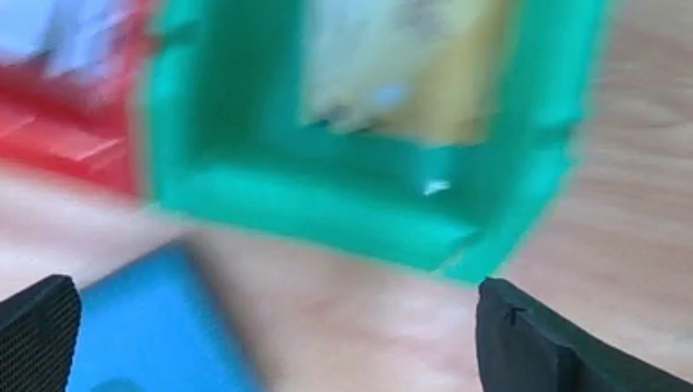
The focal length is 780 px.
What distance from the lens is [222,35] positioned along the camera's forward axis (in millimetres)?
240

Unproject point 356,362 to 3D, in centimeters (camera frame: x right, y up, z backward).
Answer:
(0.3, -6.5, -30.4)

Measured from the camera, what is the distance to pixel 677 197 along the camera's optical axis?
11.81 inches

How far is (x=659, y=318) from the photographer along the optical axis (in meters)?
0.30

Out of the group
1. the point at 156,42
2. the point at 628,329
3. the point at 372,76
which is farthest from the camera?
the point at 628,329

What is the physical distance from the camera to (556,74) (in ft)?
0.71

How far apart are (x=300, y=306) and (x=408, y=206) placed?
0.07m

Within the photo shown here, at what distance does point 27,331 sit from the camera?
120 millimetres

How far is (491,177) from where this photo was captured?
0.832 feet

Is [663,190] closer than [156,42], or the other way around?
[156,42]

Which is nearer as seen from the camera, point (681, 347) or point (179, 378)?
point (179, 378)

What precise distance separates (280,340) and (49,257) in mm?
96

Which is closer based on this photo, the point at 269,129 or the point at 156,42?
the point at 156,42

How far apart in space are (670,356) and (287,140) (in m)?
0.17

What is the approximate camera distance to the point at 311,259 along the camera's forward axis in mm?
300

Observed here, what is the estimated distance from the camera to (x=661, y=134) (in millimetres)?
298

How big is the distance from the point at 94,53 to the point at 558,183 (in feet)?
0.55

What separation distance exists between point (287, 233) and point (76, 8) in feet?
0.37

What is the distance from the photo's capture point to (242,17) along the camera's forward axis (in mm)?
259

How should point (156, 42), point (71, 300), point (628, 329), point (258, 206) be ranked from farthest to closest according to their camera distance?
point (628, 329)
point (258, 206)
point (156, 42)
point (71, 300)

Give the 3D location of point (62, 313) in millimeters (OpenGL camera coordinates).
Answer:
(-51, -21, -137)

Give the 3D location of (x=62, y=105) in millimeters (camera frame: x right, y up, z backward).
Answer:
(-100, 32, -267)

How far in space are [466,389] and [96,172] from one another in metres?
0.16
